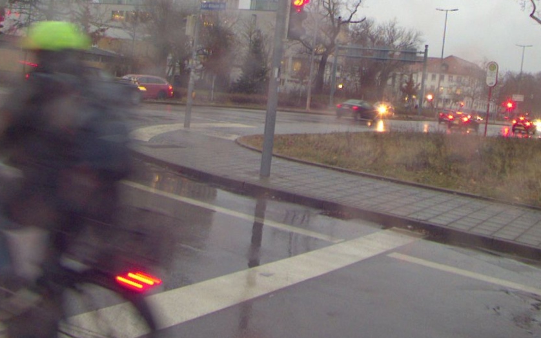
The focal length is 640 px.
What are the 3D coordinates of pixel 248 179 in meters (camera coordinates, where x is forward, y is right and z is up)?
(10.67, -0.36, -0.16)

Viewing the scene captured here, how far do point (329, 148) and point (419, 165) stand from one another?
7.98 feet

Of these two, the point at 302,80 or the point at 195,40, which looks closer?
the point at 195,40

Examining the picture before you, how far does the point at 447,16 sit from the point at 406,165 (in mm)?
61902

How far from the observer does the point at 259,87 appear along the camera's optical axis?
77971mm

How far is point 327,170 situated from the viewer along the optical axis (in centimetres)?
1243

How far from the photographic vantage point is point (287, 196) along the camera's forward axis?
9922mm

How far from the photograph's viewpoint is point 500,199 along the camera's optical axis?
1097 centimetres

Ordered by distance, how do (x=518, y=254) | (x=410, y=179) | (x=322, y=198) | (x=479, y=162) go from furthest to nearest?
(x=479, y=162) > (x=410, y=179) > (x=322, y=198) > (x=518, y=254)

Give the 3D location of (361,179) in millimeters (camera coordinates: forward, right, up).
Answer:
(11925, 1714, -183)

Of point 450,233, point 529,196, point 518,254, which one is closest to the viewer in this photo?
point 518,254

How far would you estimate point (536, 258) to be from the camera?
25.9ft

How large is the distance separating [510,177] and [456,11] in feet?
205

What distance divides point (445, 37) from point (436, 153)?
58.6 metres

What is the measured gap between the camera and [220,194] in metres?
9.58

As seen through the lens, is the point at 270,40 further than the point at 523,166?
No

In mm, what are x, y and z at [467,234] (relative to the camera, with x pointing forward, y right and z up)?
(8385, 2591, -820)

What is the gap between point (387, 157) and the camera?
14305mm

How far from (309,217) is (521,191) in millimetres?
5162

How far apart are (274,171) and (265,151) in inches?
94.4

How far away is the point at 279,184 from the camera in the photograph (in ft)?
34.7

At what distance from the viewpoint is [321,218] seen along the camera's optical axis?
28.6 feet
